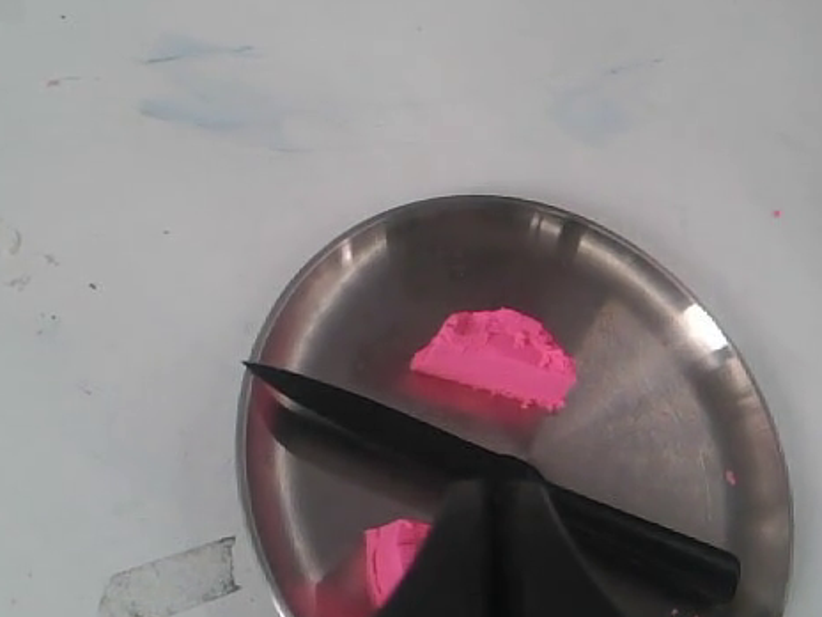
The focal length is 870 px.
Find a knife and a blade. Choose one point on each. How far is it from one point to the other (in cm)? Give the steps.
Knife: pixel (690, 570), depth ≈ 38.8 cm
Blade: pixel (387, 428), depth ≈ 37.1 cm
Difference across the image ≈ 14.7 cm
Depth difference = 38.8 - 37.1 = 1.7 cm
Distance = sqrt(difference across the image^2 + depth difference^2) = sqrt(14.7^2 + 1.7^2) = 14.8 cm
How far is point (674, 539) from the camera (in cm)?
39.2
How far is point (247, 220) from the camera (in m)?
0.416
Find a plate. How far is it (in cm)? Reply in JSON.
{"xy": [661, 433], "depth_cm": 42.4}
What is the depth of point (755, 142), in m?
0.559
